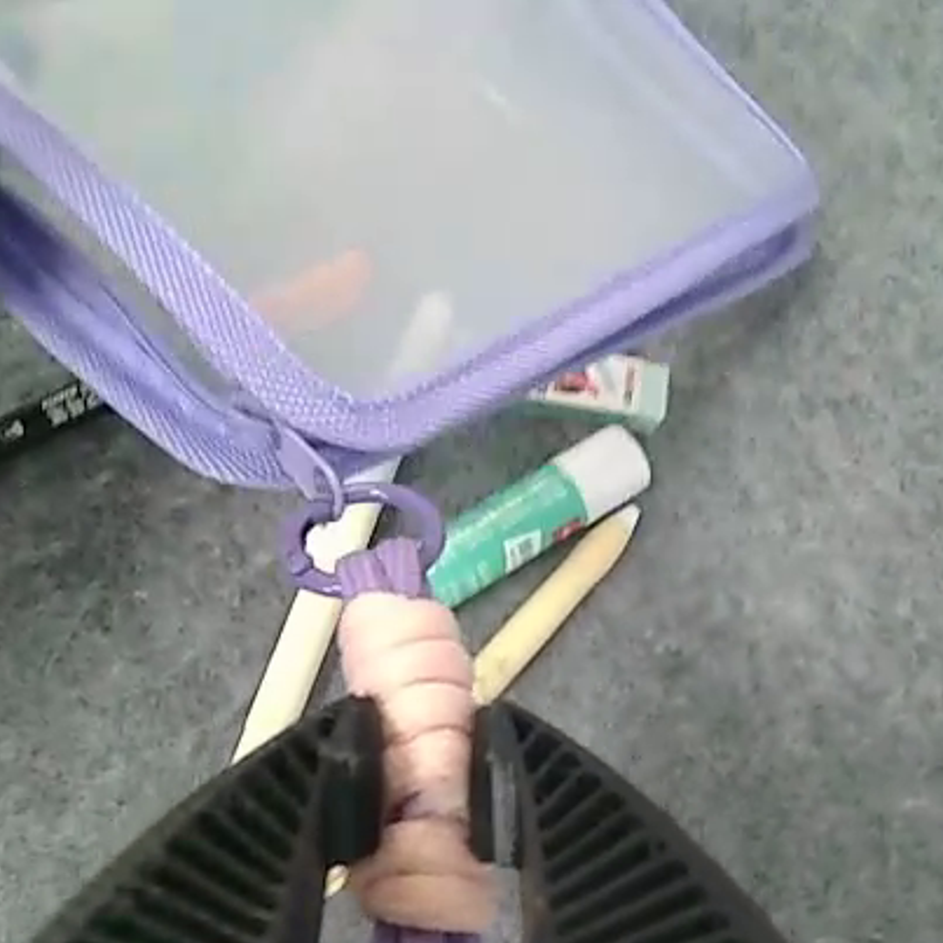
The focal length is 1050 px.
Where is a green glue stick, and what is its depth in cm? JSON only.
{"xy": [532, 520], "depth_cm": 26.9}
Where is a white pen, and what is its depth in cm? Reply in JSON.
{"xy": [296, 668], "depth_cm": 26.3}
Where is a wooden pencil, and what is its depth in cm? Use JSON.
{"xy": [555, 602], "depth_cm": 27.5}
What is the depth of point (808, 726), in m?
0.288
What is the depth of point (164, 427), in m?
0.189
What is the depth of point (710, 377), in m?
0.306
